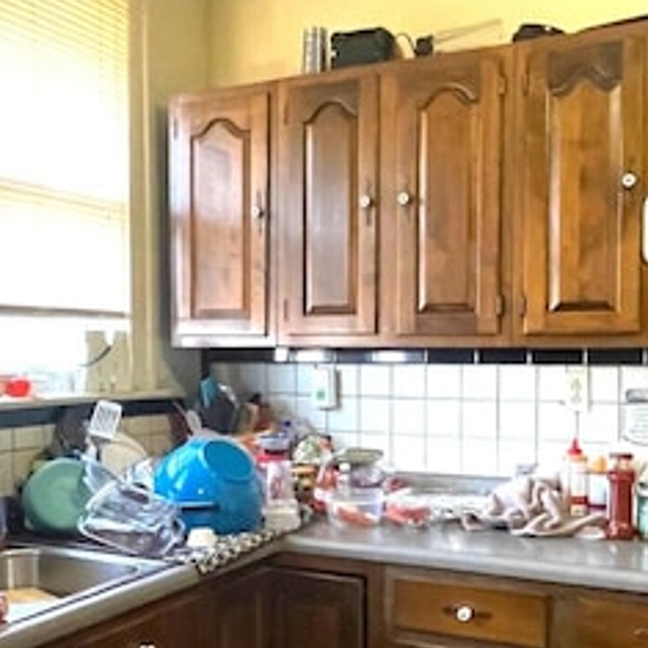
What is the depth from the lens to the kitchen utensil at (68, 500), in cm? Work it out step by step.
Opposite edges: (24, 480), (108, 480)
Real size parallel to the image plane: about 20.6 cm
Size in pixels = 108 - 24 = 84 px
Focal length: about 950 px
Depth = focal length * real size / size in pixels = 950 * 20.6 / 84 = 233.0 cm
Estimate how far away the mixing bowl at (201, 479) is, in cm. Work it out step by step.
Opposite edges: (152, 485), (263, 484)
Real size parallel to the image plane: about 26.7 cm
Size in pixels = sqrt((263 - 152)^2 + (485 - 484)^2) = 111 px
Depth = focal length * real size / size in pixels = 950 * 26.7 / 111 = 228.5 cm
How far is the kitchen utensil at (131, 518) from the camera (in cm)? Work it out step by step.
Opposite edges: (87, 501), (183, 541)
Real size parallel to the image plane: about 25.2 cm
Size in pixels = sqrt((183 - 87)^2 + (541 - 501)^2) = 104 px
Depth = focal length * real size / size in pixels = 950 * 25.2 / 104 = 230.2 cm
